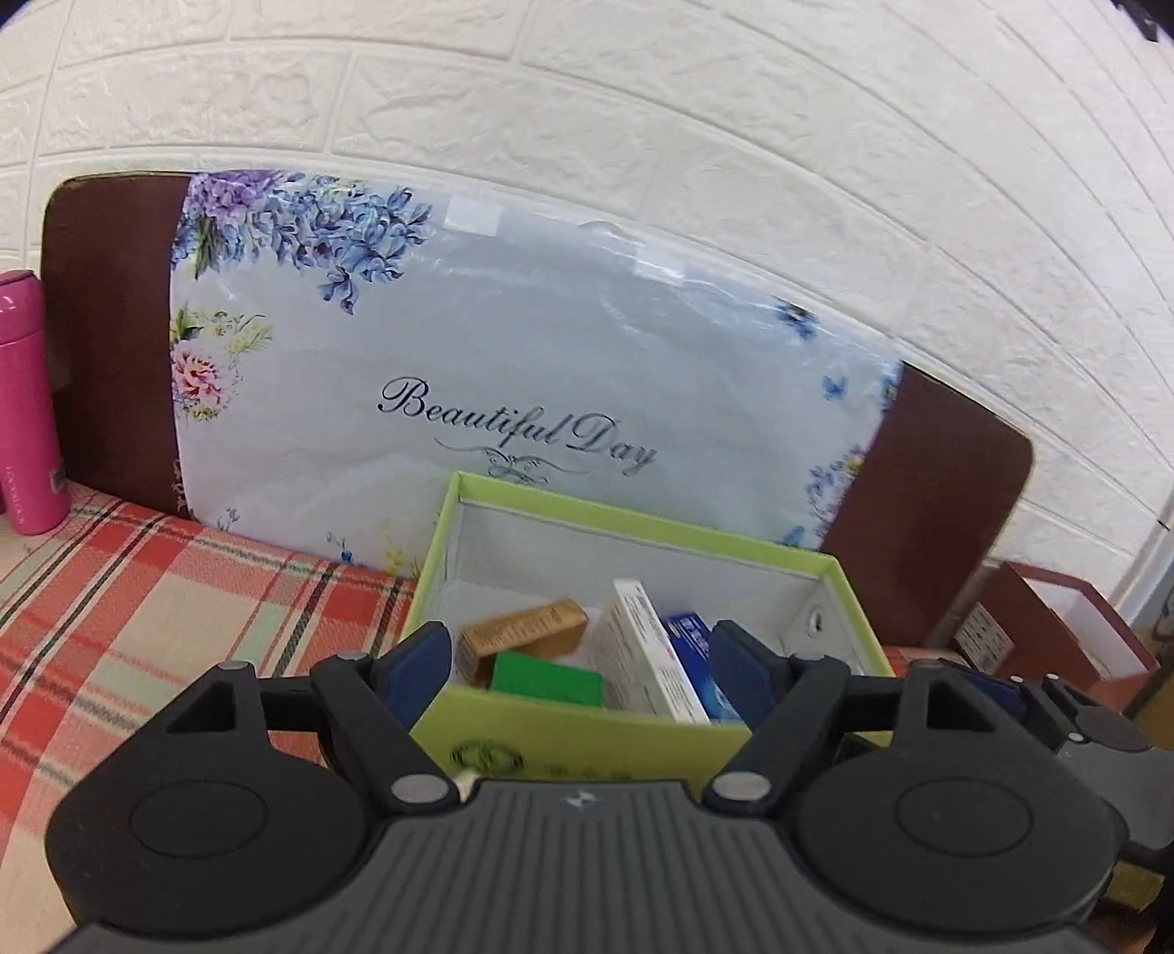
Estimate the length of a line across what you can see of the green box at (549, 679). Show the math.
True size: about 6.2 cm
Endpoints: (493, 669), (603, 690)
Apparent size = sqrt((603 - 493)^2 + (690 - 669)^2) = 112 px
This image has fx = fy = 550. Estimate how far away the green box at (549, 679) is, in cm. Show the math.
Distance = focal length * true size / apparent size = 550 * 6.2 / 112 = 30.4 cm
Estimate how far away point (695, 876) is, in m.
0.045
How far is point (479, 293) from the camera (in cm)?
28.5
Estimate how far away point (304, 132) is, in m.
0.243
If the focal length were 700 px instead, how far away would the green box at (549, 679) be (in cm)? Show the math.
Distance = focal length * true size / apparent size = 700 * 6.2 / 112 = 38.8 cm
